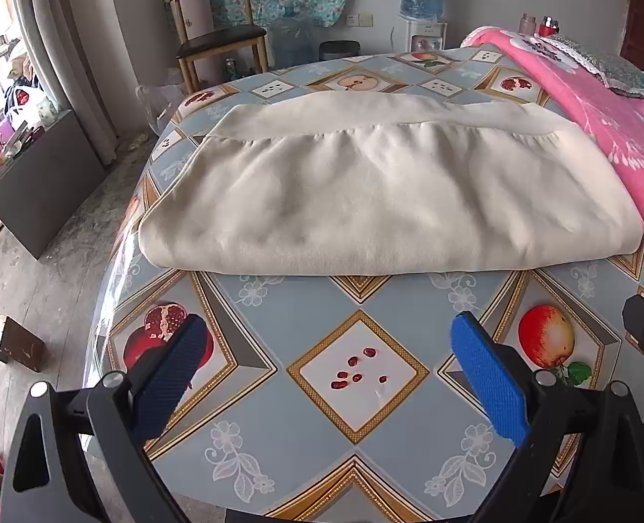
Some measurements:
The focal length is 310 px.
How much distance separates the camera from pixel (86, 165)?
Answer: 41.2 inches
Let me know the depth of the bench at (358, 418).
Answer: 6.9 inches
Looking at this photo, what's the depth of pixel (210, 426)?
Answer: 6.9 inches
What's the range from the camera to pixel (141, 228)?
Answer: 9.3 inches
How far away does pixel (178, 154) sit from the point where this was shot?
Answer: 14.4 inches
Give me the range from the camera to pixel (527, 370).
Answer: 2.9 inches
